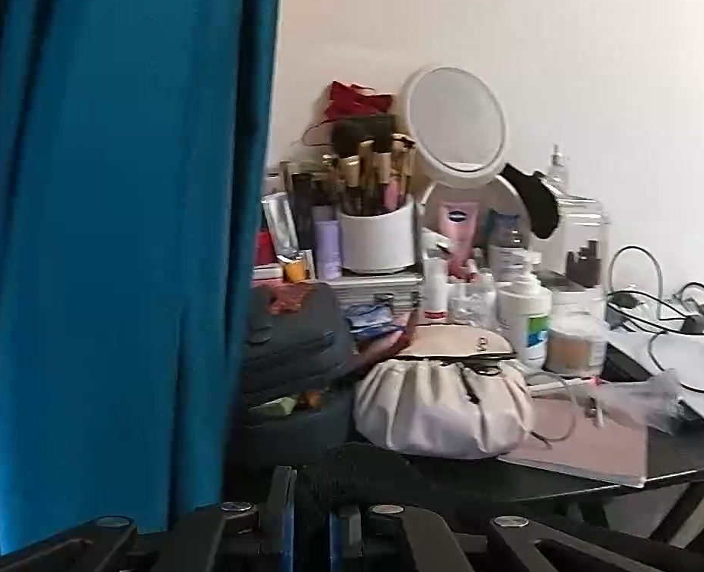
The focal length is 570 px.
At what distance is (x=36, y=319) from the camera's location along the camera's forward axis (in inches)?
11.99

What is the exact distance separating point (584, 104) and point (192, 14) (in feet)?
3.193

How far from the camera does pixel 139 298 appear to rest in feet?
1.152

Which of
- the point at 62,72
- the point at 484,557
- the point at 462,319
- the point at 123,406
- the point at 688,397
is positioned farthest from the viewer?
the point at 462,319

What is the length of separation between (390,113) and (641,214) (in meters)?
0.621

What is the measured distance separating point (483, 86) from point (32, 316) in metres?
0.828

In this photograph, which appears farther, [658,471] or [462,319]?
[462,319]

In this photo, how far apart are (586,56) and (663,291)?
1.767 ft

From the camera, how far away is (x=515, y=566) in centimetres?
7.6

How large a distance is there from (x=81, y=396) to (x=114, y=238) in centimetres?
10.9

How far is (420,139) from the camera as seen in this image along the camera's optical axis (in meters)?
0.882

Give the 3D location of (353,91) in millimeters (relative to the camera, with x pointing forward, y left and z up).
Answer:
(943, -6, 337)

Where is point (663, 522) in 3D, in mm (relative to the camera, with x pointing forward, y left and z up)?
(669, -452, -322)

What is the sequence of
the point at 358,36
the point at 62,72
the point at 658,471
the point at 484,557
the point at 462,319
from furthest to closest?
the point at 358,36 > the point at 462,319 > the point at 658,471 > the point at 62,72 > the point at 484,557

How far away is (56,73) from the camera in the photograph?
0.270 m

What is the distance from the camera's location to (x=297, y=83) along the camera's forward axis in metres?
0.978

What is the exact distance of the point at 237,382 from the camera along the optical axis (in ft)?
1.685

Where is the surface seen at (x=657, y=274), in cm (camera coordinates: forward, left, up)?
(114.8, -69.0, 4.1)

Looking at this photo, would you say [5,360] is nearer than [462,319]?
Yes

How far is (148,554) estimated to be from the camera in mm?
78

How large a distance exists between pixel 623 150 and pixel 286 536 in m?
1.222

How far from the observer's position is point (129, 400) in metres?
0.364
